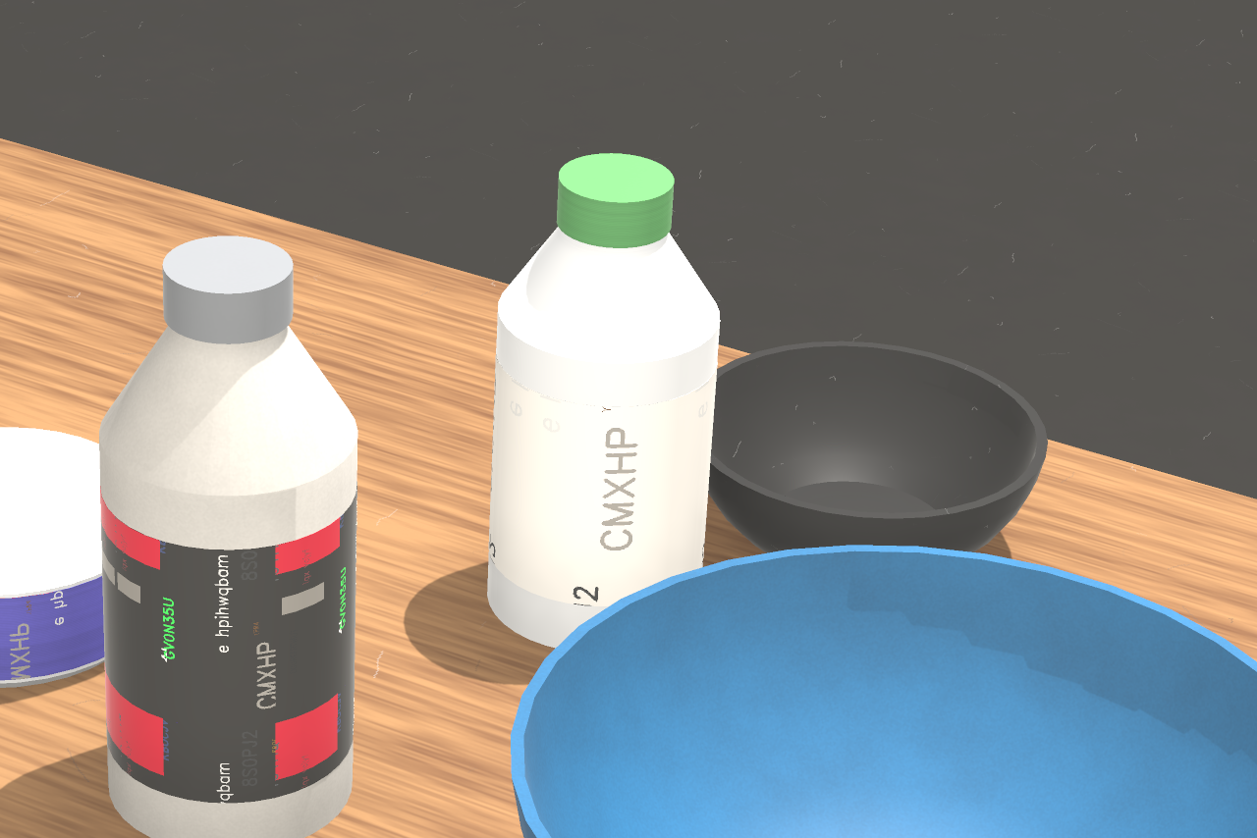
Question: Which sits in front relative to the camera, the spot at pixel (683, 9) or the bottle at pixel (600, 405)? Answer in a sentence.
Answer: The bottle at pixel (600, 405) sits closer.

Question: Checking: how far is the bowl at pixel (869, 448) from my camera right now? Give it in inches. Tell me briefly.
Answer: 39.9in or so.

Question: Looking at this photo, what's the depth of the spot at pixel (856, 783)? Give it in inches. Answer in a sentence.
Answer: Its depth is about 33.6in.

